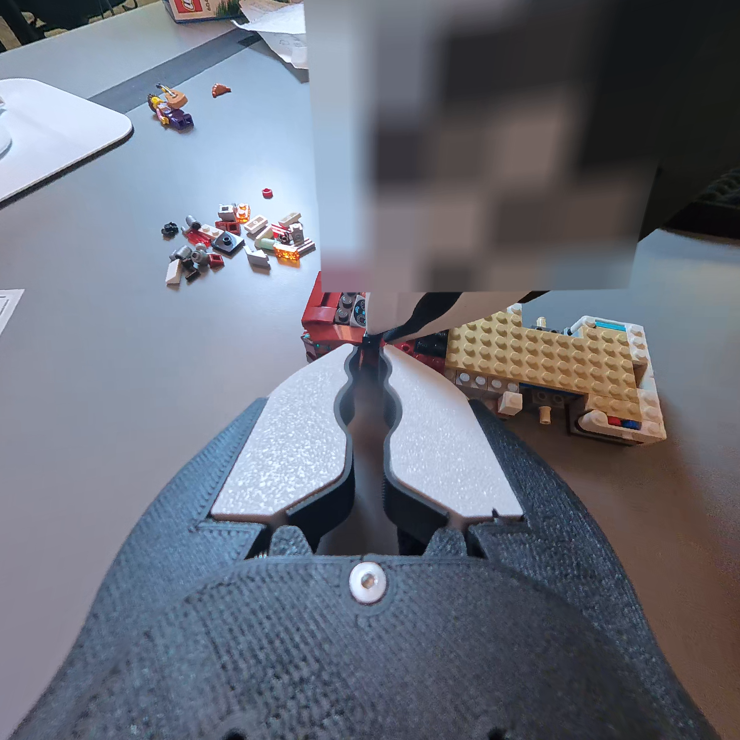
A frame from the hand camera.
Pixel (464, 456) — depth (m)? About 0.077 m
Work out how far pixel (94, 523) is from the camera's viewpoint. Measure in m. About 0.133 m
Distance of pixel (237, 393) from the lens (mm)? About 166 mm
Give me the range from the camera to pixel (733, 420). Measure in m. About 0.174 m
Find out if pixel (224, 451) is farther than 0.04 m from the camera Yes
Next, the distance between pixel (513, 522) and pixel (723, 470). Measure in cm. About 18.3 cm
